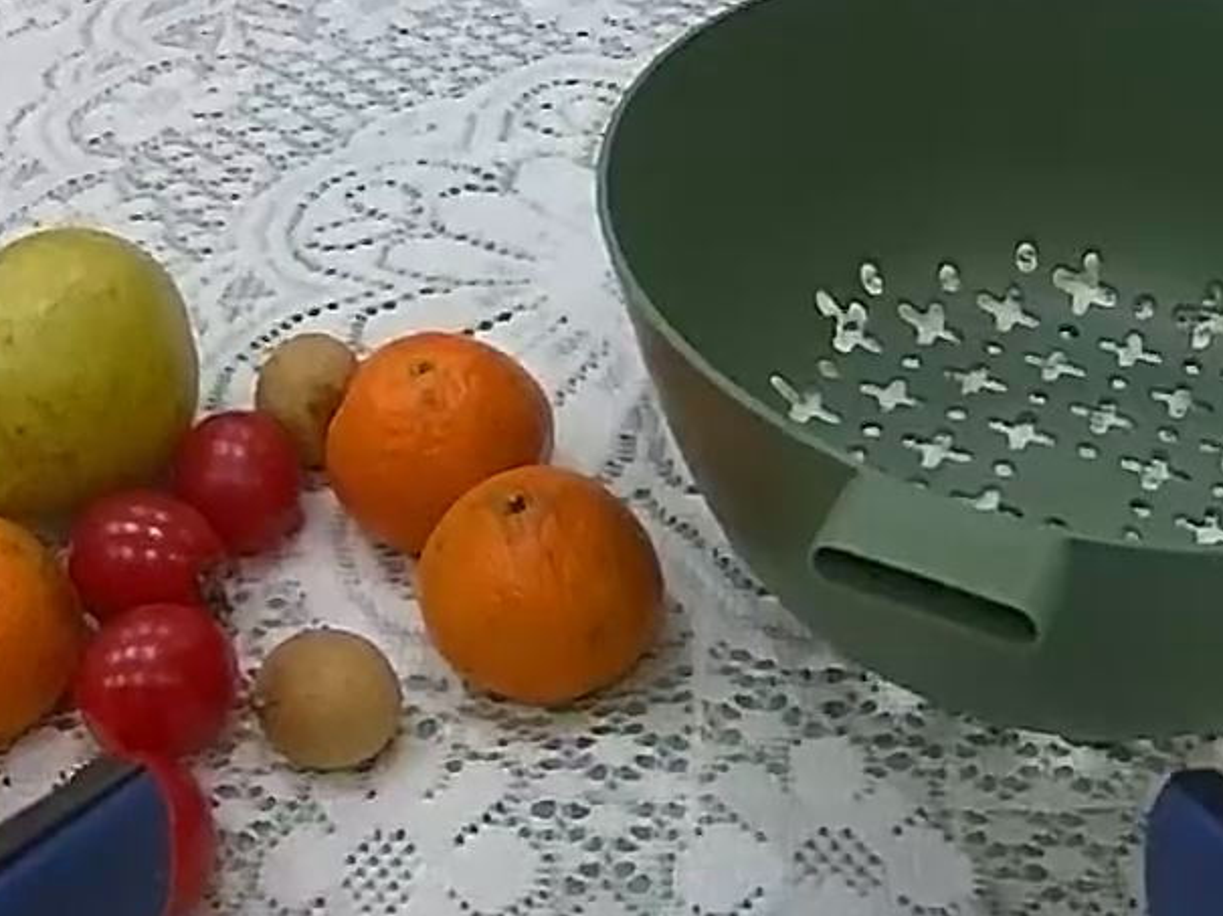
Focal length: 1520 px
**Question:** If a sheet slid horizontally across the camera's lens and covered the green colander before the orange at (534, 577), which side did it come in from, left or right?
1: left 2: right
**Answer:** 2

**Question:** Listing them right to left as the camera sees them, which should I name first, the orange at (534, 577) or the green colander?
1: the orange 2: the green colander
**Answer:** 2

